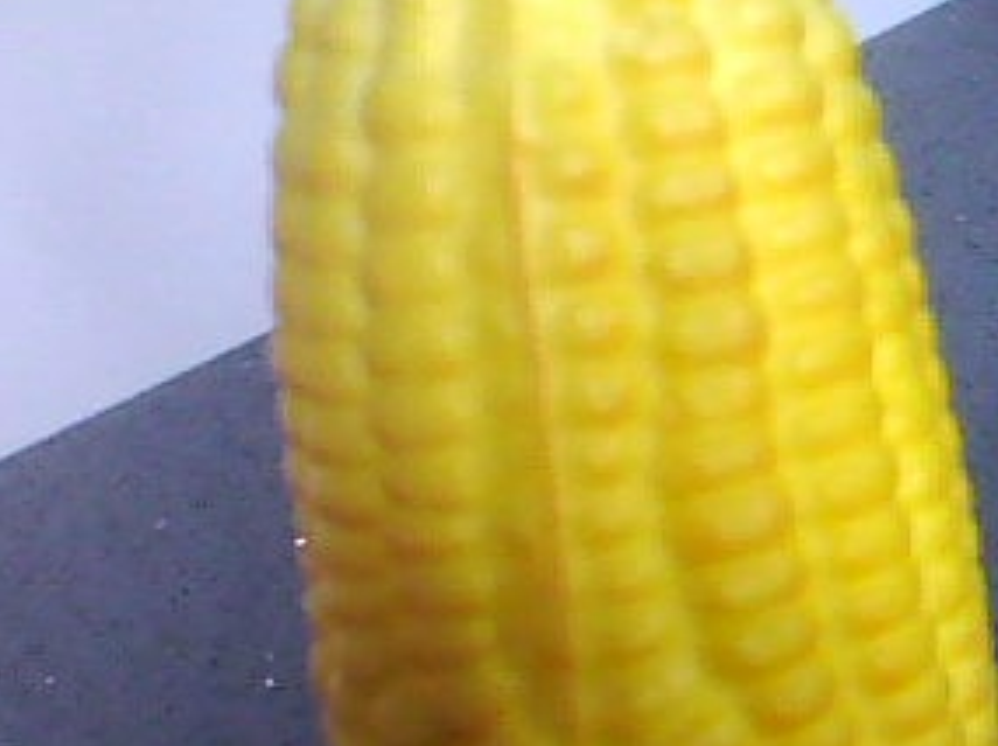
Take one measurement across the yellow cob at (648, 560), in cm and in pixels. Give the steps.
True size ≈ 4.1 cm
Opposite edges: (312, 604), (972, 519)
Size in pixels = √((972 − 312)² + (604 − 519)²) = 665 px
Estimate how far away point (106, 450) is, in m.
0.644
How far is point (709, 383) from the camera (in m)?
0.094
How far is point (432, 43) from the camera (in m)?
0.093
